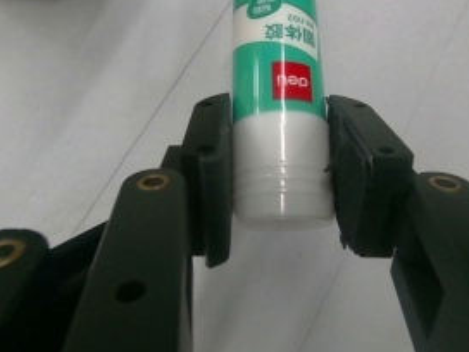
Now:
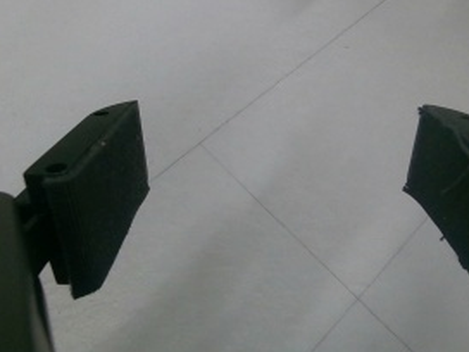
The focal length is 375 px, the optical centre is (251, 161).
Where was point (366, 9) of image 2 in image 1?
[159, 104]
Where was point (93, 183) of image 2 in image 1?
on the gripper
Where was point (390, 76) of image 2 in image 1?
hidden
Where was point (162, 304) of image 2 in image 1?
out of view
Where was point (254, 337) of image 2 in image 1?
out of view
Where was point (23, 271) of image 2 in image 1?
on the gripper
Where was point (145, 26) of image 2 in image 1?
out of view
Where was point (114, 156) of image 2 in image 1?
on the gripper
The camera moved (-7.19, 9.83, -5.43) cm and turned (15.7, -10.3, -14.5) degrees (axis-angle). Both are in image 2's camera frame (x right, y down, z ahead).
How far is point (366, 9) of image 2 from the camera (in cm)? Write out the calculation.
Same point in image 1: (159, 104)
Lens distortion: small
Without the rotation = (159, 104) rotated by (-15.7, 10.3, 14.5) degrees = (232, 195)
Parallax in y = 195 − 9 = 186 px
Pixels from centre = 195 − 161 = 34 px
Depth = (focal length × move down − pixels from centre × move ahead) / parallax = (375 × 9.83 − 34 × (-5.43)) / 186 = (3686.25 − (-184.62)) / 186 = 3870.87 / 186 = 20.8 cm
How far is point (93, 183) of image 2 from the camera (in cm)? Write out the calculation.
Same point in image 1: it moves with the camera, so can't triangulate
Depth by eye ≈ 7.8 cm
